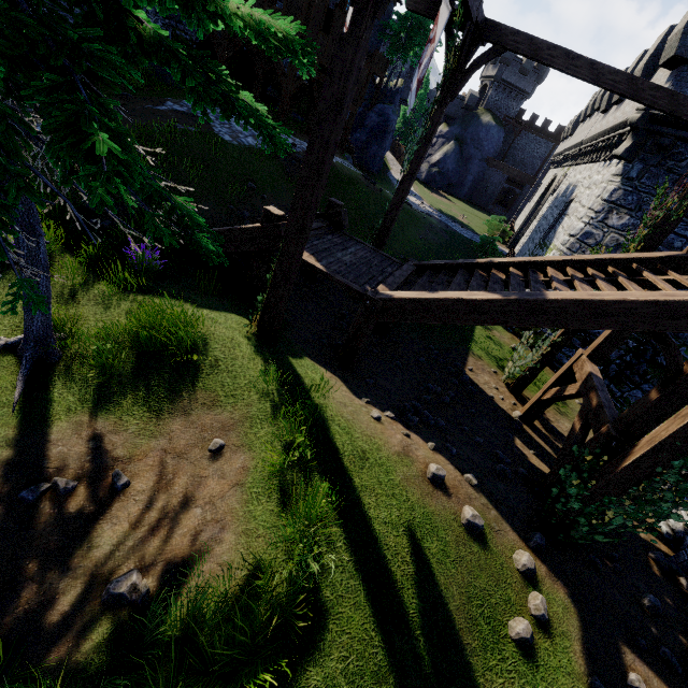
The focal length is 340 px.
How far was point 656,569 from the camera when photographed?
6.45 meters

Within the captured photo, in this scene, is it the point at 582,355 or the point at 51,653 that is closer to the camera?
the point at 51,653

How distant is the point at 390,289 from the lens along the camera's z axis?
24.1 feet

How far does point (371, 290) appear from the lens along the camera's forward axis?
6.93 m

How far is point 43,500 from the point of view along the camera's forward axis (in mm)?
3904

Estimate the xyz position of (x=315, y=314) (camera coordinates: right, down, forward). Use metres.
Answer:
(-0.78, -0.81, 9.45)

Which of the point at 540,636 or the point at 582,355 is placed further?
the point at 582,355

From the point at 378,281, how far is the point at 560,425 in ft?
25.0

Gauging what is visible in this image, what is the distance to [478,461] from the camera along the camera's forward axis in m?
6.57

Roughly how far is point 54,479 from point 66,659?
6.47ft

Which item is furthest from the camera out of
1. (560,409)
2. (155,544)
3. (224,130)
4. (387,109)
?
(387,109)

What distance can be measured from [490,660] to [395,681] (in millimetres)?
1357

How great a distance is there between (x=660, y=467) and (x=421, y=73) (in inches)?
352

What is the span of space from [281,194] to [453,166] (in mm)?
41916

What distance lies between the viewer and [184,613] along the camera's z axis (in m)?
3.37

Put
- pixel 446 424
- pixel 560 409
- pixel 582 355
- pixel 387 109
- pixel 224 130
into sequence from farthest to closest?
pixel 387 109, pixel 224 130, pixel 560 409, pixel 582 355, pixel 446 424

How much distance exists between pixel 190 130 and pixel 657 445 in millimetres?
14411

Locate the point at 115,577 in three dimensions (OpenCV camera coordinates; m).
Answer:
(-2.30, 2.35, 3.46)

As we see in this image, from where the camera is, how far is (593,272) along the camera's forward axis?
7211 mm

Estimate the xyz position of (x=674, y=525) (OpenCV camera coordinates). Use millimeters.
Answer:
(7222, 3957, 7516)

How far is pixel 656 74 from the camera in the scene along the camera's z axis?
41.4 feet

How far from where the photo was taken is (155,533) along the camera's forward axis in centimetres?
393
